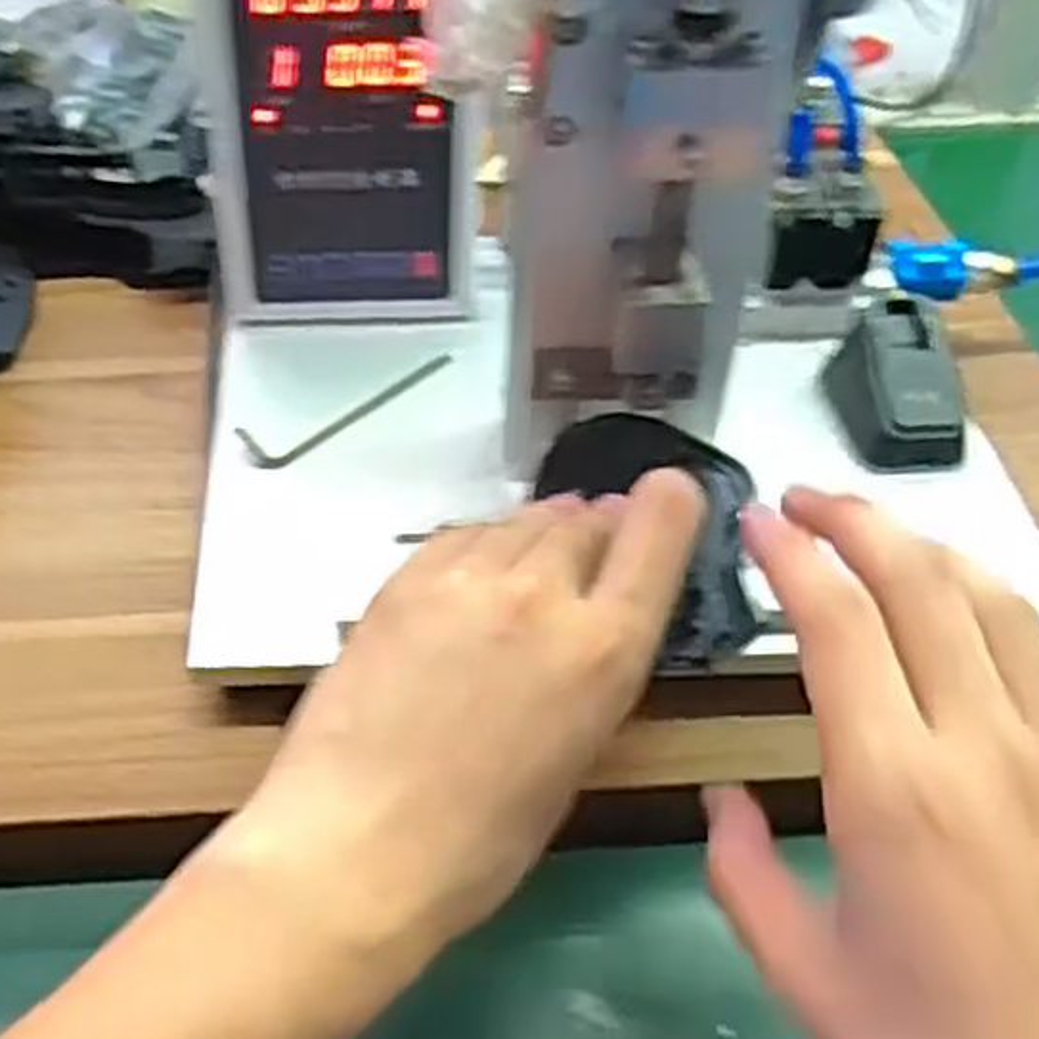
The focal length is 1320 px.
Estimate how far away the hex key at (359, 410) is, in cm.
54.0
